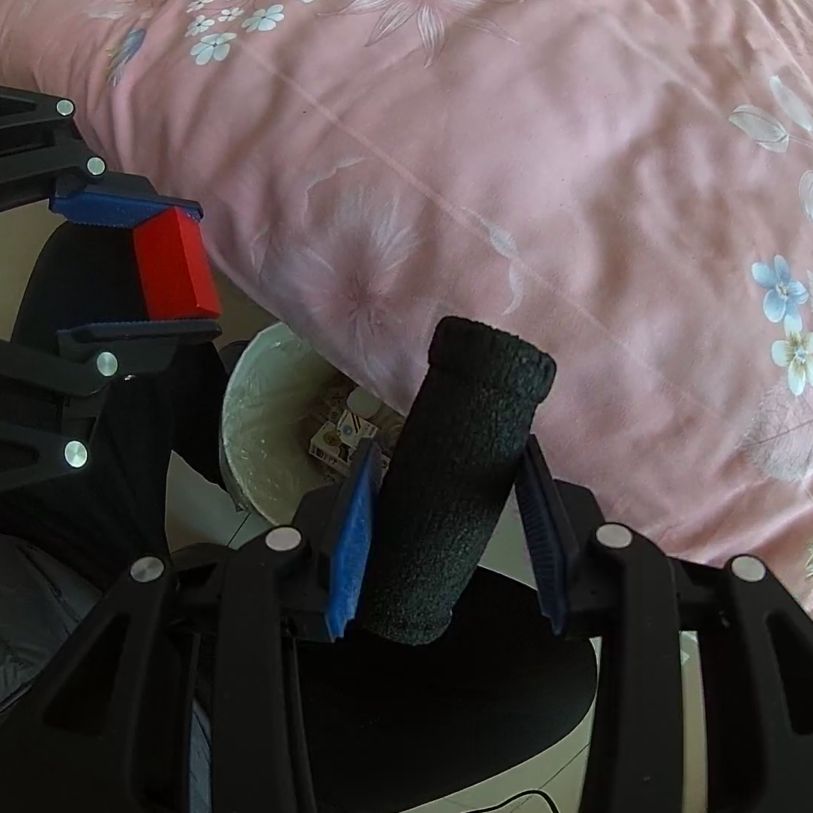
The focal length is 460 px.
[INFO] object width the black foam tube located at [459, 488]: 3 centimeters
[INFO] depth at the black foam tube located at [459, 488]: 10 centimeters
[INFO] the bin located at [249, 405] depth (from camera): 47 centimeters
